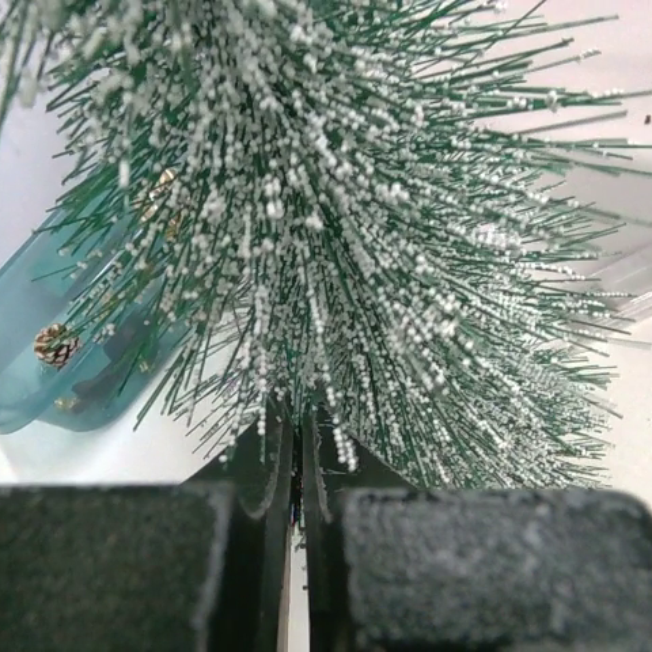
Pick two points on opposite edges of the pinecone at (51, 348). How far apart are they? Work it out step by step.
Physical span ≈ 3.5 cm
Edges: (40, 361), (64, 334)
Span in pixels = sqrt((64 - 40)^2 + (361 - 334)^2) = 36 px
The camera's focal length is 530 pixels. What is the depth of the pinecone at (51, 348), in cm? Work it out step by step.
Distance from the camera = focal length * physical span / span in pixels = 530 * 3.5 / 36 = 51.5 cm
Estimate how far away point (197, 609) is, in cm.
3.1
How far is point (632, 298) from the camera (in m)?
0.313
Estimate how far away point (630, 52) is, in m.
0.434
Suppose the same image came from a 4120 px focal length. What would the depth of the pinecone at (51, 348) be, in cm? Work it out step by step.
Distance from the camera = focal length * physical span / span in pixels = 4120 * 3.5 / 36 = 400.6 cm
